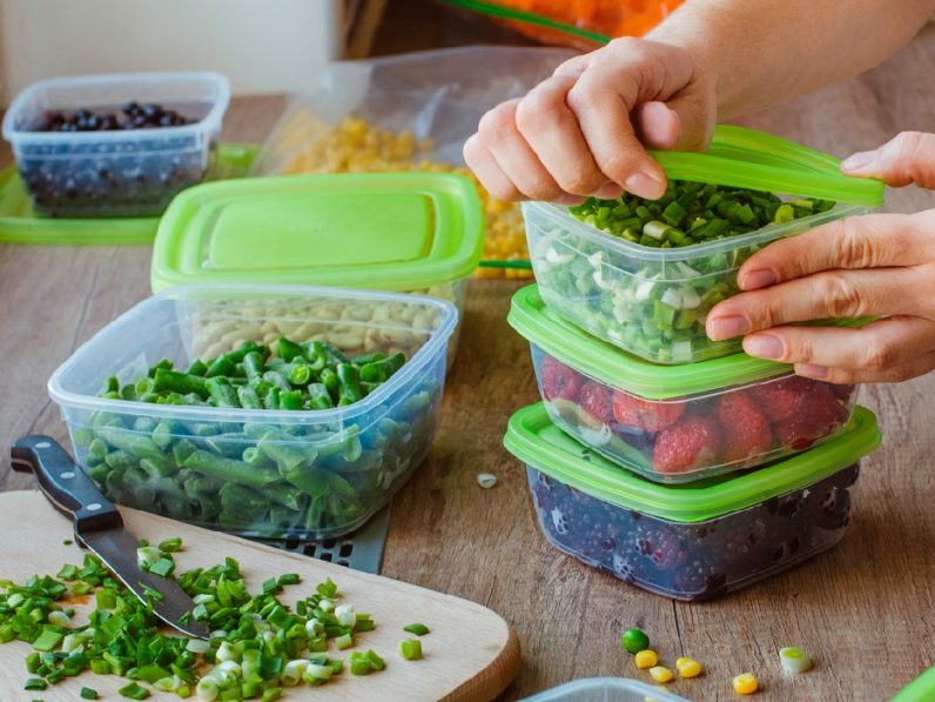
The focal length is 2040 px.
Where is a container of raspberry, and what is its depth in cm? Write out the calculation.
Position in the image: (690, 515)
Edge pixels: (535, 505), (848, 515)
Apparent size = √((848 − 535)² + (515 − 505)²) = 313 px
Physical size ≈ 13.6 cm
Depth = focal length × physical size / apparent size = 2040 × 13.6 / 313 = 88.6 cm
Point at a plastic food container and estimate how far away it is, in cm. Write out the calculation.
Position in the image: (284, 445)
Edge pixels: (67, 422), (439, 398)
Apparent size = √((439 − 67)² + (422 − 398)²) = 373 px
Physical size ≈ 17.0 cm
Depth = focal length × physical size / apparent size = 2040 × 17.0 / 373 = 93.0 cm
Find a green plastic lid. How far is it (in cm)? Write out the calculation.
Position in the image: (681, 496)
Edge pixels: (511, 453), (868, 453)
Apparent size = 868 − 511 = 357 px
Physical size ≈ 15.4 cm
Depth = focal length × physical size / apparent size = 2040 × 15.4 / 357 = 88.0 cm
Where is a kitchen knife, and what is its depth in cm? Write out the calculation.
Position in the image: (101, 527)
Edge pixels: (21, 440), (200, 637)
Apparent size = √((200 − 21)² + (637 − 440)²) = 266 px
Physical size ≈ 11.8 cm
Depth = focal length × physical size / apparent size = 2040 × 11.8 / 266 = 90.5 cm
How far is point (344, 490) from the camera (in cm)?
92.6
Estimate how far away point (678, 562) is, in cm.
87.4
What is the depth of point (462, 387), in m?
1.075
